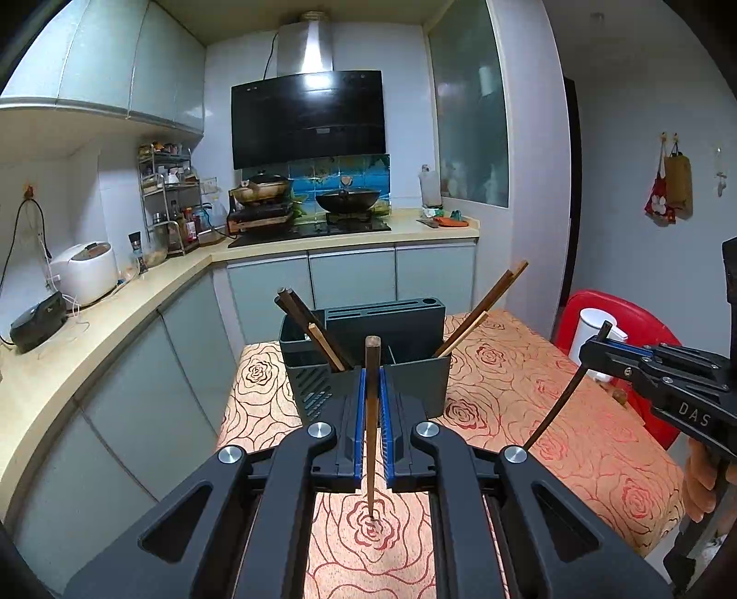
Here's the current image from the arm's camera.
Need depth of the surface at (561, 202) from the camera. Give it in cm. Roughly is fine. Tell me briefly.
Relative to the camera, the surface at (561, 202) sits at a depth of 89 cm.
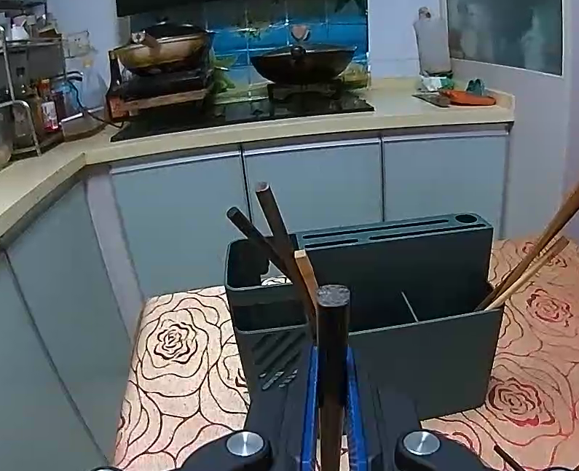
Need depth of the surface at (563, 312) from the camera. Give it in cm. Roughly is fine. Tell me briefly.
Relative to the camera, the surface at (563, 312) sits at a depth of 47 cm.
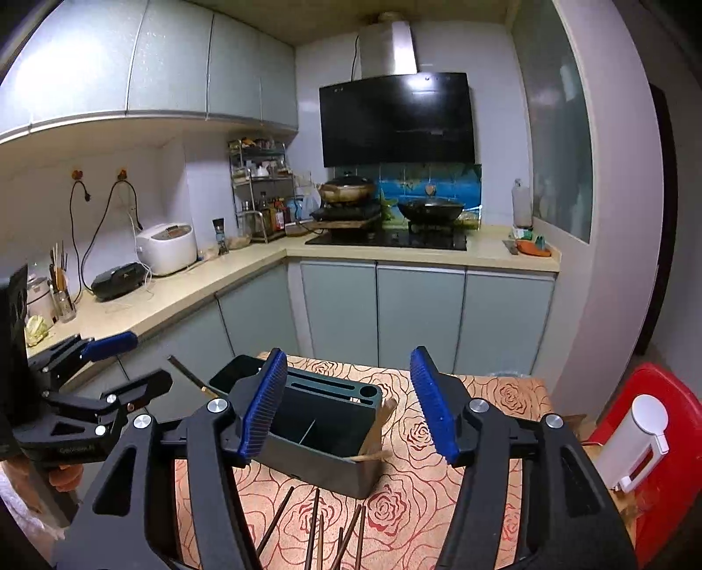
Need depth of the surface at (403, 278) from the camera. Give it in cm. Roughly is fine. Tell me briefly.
Relative to the camera, the surface at (403, 278) sits at a depth of 108 cm.
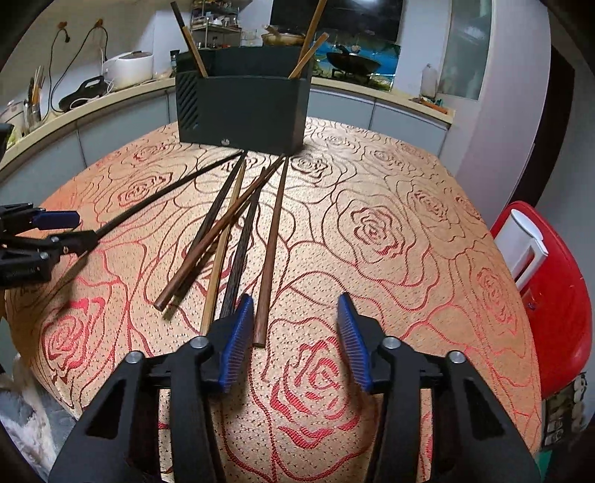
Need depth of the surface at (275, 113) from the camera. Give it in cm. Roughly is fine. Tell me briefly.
Relative to the camera, the surface at (275, 113) sits at a depth of 27 cm.
